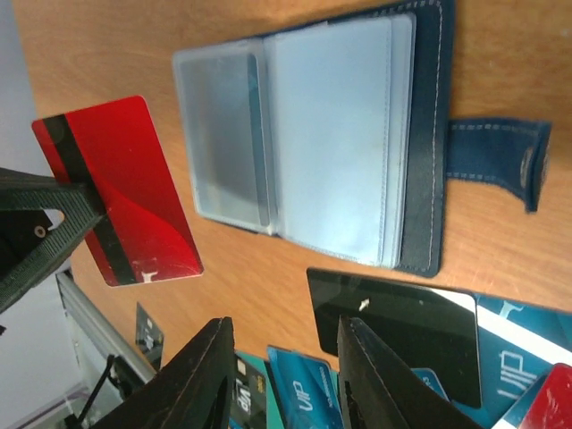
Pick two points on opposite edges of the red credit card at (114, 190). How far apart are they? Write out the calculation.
True size: about 8.3 cm
Edge pixels: (86, 108), (146, 282)
Apparent size = sqrt((146 - 86)^2 + (282 - 108)^2) = 184 px
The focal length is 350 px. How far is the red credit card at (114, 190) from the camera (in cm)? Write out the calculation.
Distance = focal length * true size / apparent size = 350 * 8.3 / 184 = 15.8 cm
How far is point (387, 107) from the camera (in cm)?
12.6
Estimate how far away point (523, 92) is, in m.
0.107
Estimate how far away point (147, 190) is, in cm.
15.4
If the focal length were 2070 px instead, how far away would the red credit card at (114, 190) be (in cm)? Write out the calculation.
Distance = focal length * true size / apparent size = 2070 * 8.3 / 184 = 93.4 cm
